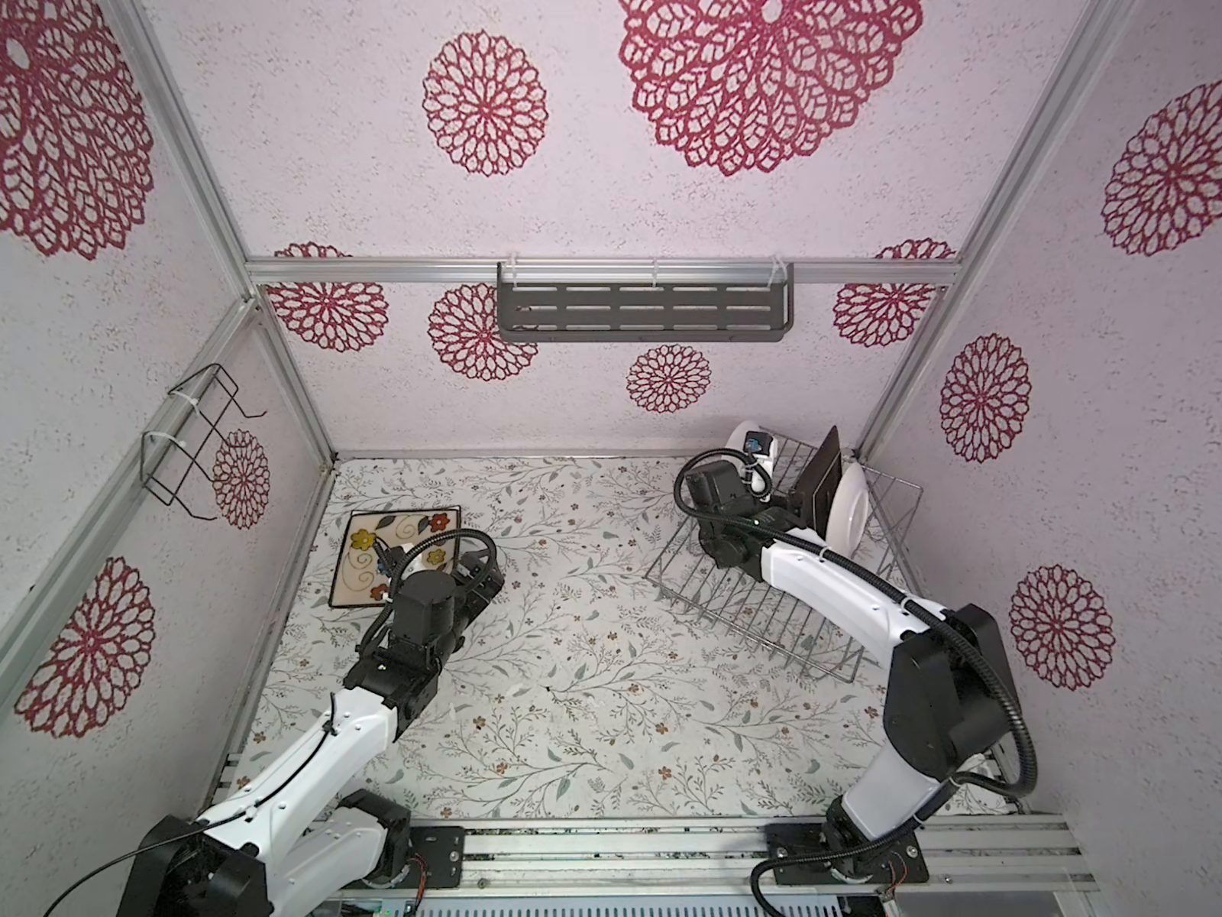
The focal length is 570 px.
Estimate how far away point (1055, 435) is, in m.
0.799
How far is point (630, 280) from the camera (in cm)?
94.0
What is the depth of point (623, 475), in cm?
120.5
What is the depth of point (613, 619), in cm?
98.9
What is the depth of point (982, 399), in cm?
94.2
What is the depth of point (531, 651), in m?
0.950
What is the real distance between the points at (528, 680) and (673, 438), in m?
0.630
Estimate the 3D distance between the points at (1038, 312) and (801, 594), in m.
0.617
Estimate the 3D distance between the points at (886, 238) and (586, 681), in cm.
86.9
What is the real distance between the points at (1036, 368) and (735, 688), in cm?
65.6
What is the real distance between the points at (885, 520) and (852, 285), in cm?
48.9
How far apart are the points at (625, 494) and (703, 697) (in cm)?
43.4
